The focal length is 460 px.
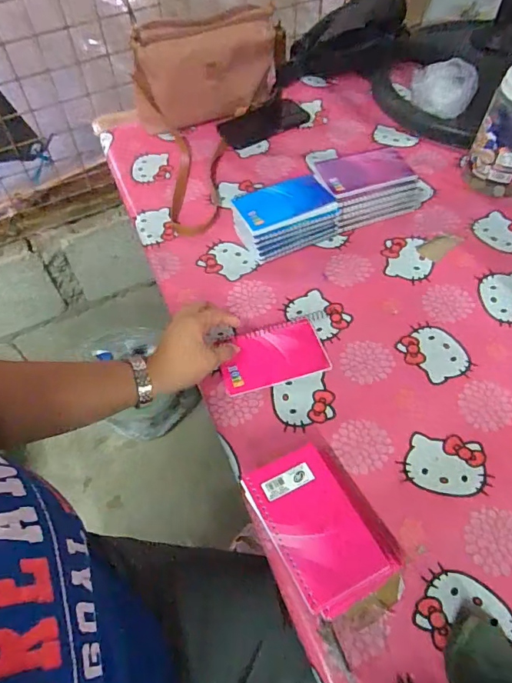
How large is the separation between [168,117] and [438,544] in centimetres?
79.5

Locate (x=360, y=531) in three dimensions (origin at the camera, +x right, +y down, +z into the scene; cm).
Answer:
(9.4, 17.4, 41.3)

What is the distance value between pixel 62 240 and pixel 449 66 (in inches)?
31.88

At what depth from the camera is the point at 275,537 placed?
416 mm

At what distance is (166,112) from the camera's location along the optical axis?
2.724ft

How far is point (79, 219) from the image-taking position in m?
1.024

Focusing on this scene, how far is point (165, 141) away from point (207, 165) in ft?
0.363

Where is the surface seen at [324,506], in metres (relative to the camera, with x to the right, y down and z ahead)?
(0.063, 0.157, 0.428)

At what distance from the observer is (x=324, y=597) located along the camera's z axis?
0.387 metres

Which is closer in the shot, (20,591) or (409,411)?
(20,591)

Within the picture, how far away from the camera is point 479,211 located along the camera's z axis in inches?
28.36

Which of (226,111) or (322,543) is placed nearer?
(322,543)

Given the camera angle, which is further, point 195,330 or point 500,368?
point 500,368

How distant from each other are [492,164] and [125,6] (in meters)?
0.642

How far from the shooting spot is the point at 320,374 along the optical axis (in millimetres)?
566

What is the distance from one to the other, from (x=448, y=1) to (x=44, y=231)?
1063 millimetres

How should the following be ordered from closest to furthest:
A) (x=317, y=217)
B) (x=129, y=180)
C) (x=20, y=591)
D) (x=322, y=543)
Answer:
(x=20, y=591) → (x=322, y=543) → (x=317, y=217) → (x=129, y=180)

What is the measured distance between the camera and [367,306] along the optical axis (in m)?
0.630

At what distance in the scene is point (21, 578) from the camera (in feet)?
0.724

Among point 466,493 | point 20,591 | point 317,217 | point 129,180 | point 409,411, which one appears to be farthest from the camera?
point 129,180

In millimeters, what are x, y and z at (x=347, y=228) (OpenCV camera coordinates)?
(135, -167, 703)

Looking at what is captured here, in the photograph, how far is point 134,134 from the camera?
866 mm

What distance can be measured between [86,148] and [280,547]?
33.76 inches
